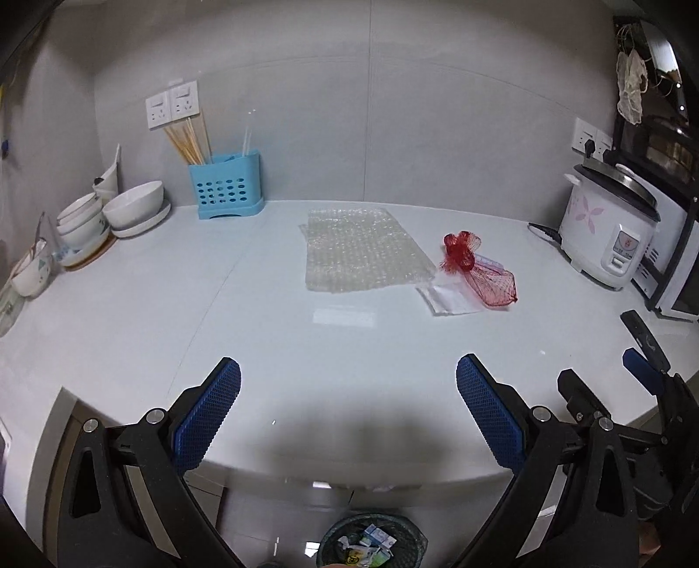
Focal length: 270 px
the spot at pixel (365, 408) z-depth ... 229 millimetres
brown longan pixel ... not in the image
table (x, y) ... (271, 350)
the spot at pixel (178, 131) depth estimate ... 472 millimetres
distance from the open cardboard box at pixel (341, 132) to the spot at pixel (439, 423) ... not in frame
